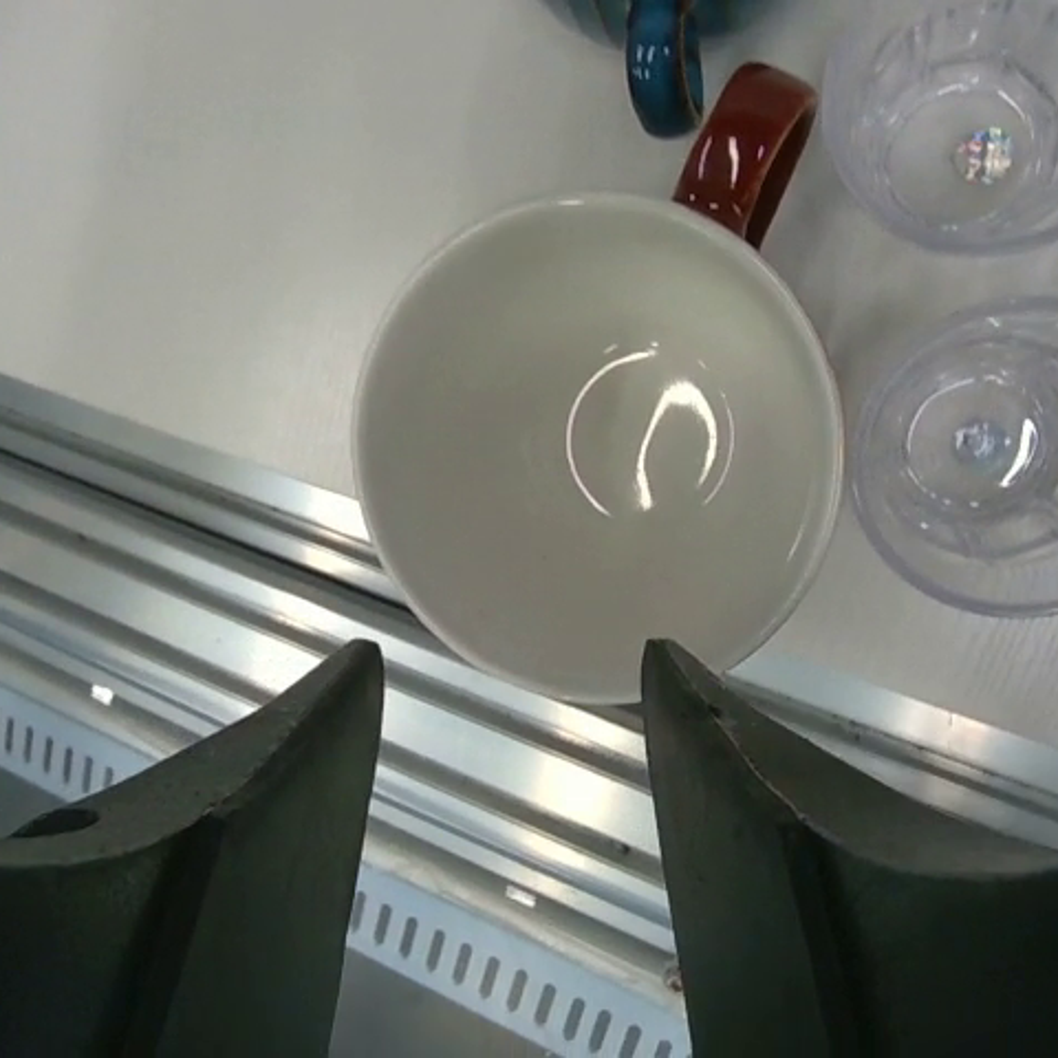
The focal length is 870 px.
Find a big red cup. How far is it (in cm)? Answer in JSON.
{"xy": [598, 441], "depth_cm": 26.5}
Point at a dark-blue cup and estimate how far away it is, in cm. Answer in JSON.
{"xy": [660, 56], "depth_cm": 19.2}
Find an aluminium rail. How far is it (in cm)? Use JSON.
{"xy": [91, 552], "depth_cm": 34.0}
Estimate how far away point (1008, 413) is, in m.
0.224
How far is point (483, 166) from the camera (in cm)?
26.5
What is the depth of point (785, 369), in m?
0.192
